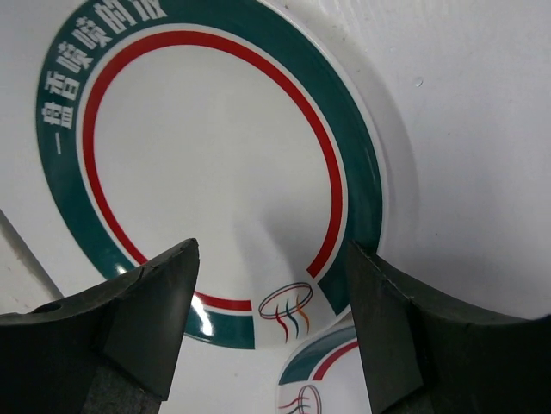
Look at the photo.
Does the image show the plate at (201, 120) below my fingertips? no
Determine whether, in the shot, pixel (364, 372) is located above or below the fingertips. below
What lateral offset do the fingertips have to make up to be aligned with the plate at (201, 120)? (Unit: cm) left: 3.7 centimetres
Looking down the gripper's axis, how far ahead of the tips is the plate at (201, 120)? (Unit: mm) 65 millimetres
